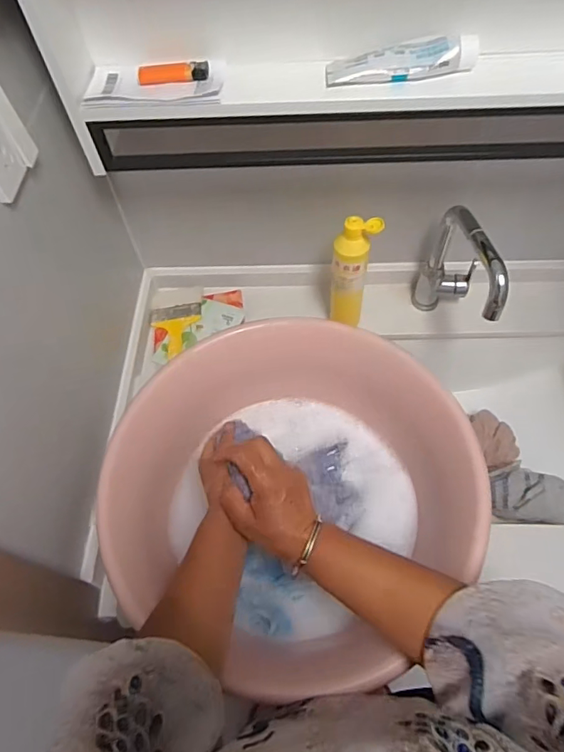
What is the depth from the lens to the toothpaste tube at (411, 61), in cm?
54.0
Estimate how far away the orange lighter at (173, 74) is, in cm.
57.7
